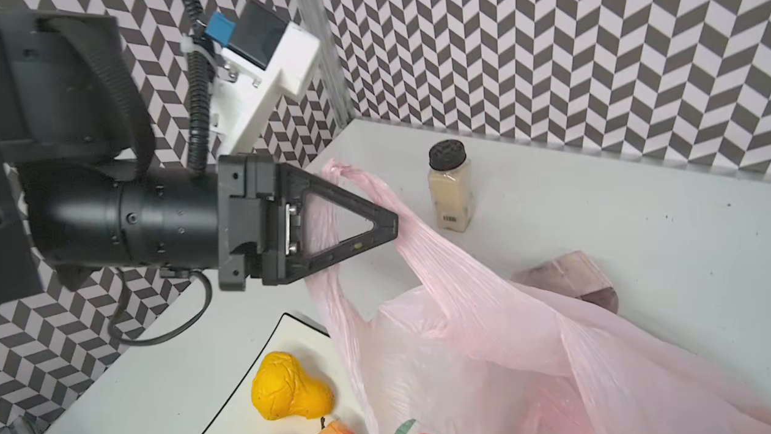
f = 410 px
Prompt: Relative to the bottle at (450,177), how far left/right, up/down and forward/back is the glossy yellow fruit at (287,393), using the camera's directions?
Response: Left by 18.0 cm; down by 21.3 cm; back by 8.2 cm

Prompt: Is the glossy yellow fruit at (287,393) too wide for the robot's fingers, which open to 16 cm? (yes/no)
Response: No

